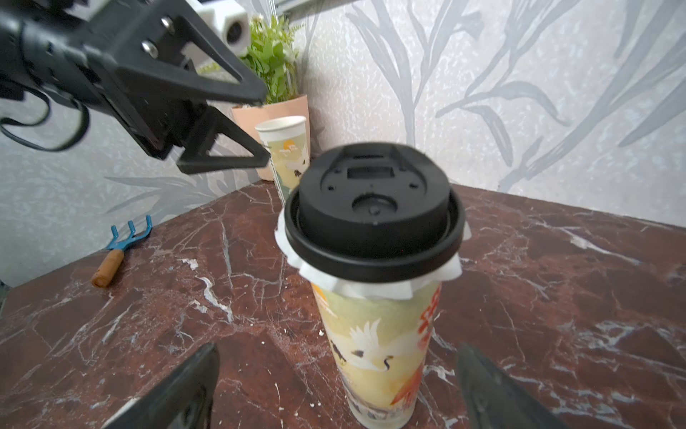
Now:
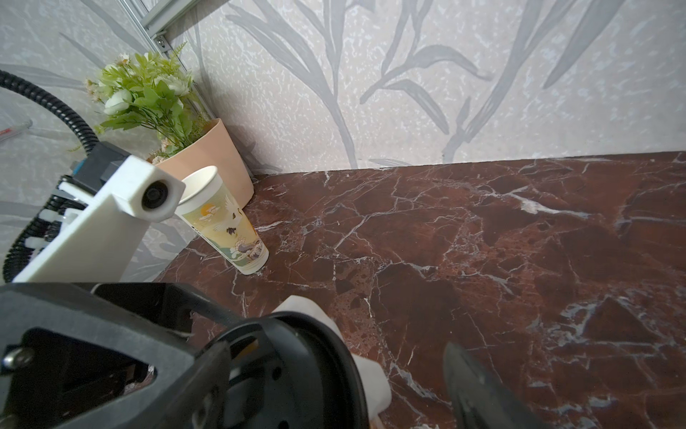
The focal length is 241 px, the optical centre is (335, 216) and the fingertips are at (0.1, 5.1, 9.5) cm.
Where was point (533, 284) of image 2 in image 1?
[571, 297]
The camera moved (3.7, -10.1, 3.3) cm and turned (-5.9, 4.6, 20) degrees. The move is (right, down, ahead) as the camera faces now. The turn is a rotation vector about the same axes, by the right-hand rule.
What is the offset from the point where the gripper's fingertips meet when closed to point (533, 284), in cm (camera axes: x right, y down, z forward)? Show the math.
Same point in image 1: (571, 297)
Lens distortion: small
With the camera's turn undone = (571, 297) rotated by (5.9, -4.6, -20) degrees = (542, 192)
Parallax in y = 192 - 284 = -92 px
Pixels from centre = 192 - 216 = -24 px
Depth = (focal length * move down - pixels from centre * move ahead) / parallax = (241 * (-10.1) - (-24) * 3.3) / (-92) = (-2434.1 - (-79.2)) / (-92) = -2354.9 / (-92) = 25.6 cm
Right of the camera: about 21.2 cm
Down from the camera: about 6.7 cm
From the fingertips = (right, down, depth) - fingertips = (21.2, 6.7, 25.6) - (0.1, 5.1, 9.5) = (21.1, 1.6, 16.1) cm
Would closing now pinch that exact spot? no
